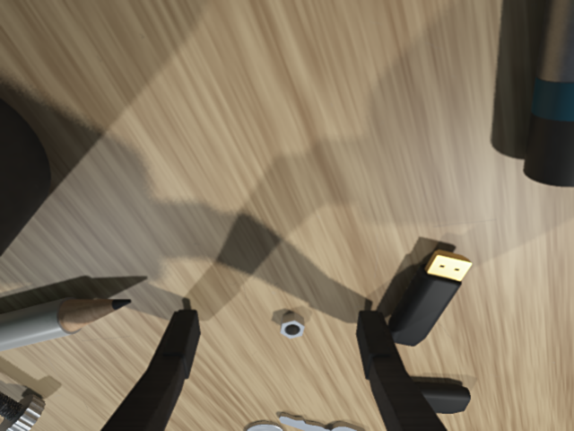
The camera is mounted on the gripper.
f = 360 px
[request] What's the range from the camera to the nut @ (292, 329)? Measure in cm.
[reply] about 15.9 cm
[request] I wonder if pixel (513, 340) is further away from the camera than the plug @ (427, 297). Write 1 for yes and 0 for no.
[reply] 1
[request] How much distance separates the camera from pixel (471, 378)? Measure in cm.
[reply] about 17.9 cm
[request] Taking depth into account, what's the distance between pixel (536, 162) and the nut @ (292, 329)? Measure in cm.
[reply] about 11.1 cm
[request] Pixel (306, 211) or pixel (424, 379), which one's closer?
[reply] pixel (306, 211)
[request] need distance the plug @ (427, 297) to pixel (513, 340)
Measure in cm.
[reply] about 6.3 cm
[request] Assess if pixel (381, 276) is at a larger distance from the camera than pixel (536, 162). Write 1 for yes and 0 for no.
[reply] 1
[request] Depth to pixel (246, 428), please. Measure in cm.
[reply] about 20.1 cm
